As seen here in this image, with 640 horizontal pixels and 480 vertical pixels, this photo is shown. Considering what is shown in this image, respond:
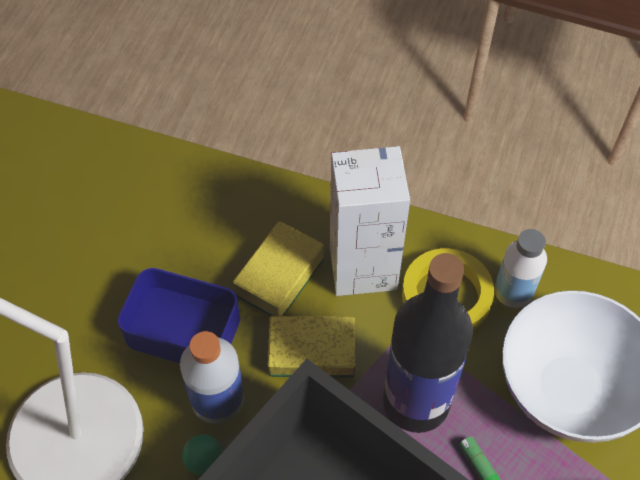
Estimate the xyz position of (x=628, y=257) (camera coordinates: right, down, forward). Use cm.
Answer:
(73.3, 4.2, 227.1)

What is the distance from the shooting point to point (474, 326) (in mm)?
1114

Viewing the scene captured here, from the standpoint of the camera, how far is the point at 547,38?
2.636 metres

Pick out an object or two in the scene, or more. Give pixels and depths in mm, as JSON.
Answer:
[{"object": "box", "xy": [367, 219], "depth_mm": 1007}, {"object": "bottle", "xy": [428, 350], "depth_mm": 890}]

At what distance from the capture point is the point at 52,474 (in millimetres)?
1015

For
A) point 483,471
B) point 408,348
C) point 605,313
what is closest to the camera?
point 408,348

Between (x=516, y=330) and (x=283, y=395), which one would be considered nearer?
(x=283, y=395)

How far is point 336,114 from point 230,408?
155.1 cm

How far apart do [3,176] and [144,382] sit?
356 mm

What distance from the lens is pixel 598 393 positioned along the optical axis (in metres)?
1.077

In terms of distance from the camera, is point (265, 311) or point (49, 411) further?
point (265, 311)

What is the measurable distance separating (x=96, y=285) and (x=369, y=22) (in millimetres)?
1702

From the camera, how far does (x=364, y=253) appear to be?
1067 millimetres

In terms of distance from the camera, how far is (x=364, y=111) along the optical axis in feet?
8.211

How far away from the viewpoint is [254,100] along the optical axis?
8.275ft

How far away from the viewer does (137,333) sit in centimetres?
107.0

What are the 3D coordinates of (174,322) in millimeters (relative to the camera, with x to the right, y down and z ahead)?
(-171, 97, 1125)

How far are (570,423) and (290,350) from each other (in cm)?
32.0
